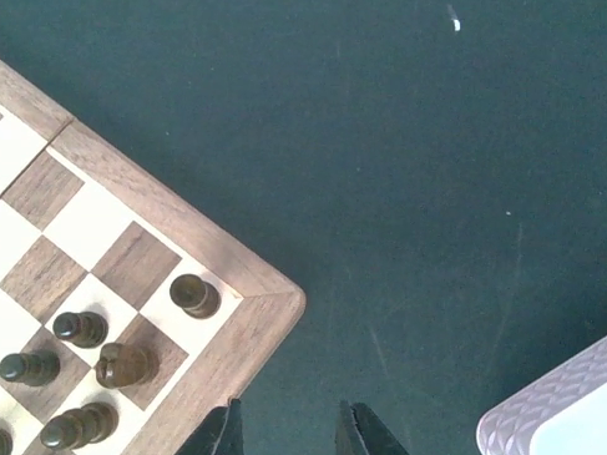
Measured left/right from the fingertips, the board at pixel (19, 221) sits twelve centimetres left.
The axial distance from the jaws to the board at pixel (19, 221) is fourteen centimetres.
